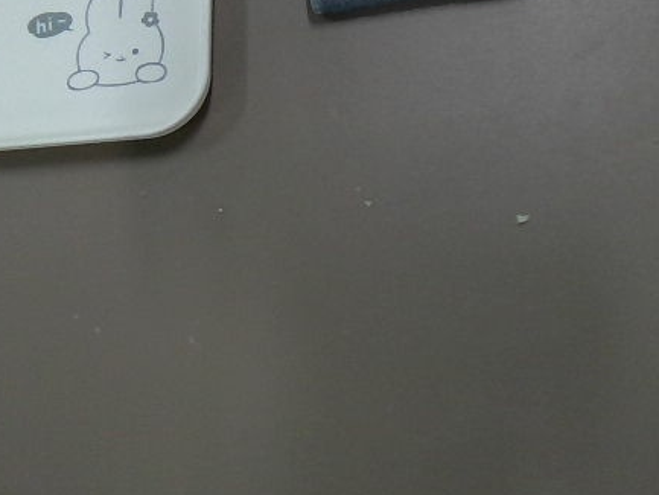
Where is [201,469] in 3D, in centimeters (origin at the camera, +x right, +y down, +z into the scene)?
(-6.2, 10.8, 35.4)

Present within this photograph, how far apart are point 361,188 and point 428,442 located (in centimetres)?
12.8

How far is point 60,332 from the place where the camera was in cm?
38.4

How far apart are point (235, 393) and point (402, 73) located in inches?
7.27

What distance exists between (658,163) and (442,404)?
0.510 feet

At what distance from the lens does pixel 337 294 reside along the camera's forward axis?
1.161ft

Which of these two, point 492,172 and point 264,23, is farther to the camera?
point 264,23

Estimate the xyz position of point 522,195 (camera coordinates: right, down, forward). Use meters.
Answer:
(0.095, -0.025, 0.342)

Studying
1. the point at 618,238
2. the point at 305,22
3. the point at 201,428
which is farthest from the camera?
the point at 305,22

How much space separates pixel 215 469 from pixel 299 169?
0.507ft

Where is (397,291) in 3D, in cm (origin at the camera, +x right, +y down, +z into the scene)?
(3.4, 2.2, 34.7)

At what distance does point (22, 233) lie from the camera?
0.399m

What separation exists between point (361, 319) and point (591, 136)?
0.477ft

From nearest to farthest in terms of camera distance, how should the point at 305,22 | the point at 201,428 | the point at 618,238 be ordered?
the point at 618,238
the point at 201,428
the point at 305,22

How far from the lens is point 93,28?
1.342 feet

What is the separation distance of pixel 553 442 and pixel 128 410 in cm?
20.8

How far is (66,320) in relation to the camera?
384 millimetres

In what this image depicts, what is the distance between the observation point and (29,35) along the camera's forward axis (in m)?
0.418

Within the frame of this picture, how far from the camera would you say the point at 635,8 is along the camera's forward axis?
0.344 metres

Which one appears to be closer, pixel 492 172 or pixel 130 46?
pixel 492 172

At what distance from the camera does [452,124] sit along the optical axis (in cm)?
35.6

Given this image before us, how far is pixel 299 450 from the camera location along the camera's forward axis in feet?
1.132

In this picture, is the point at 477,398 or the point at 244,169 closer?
the point at 477,398
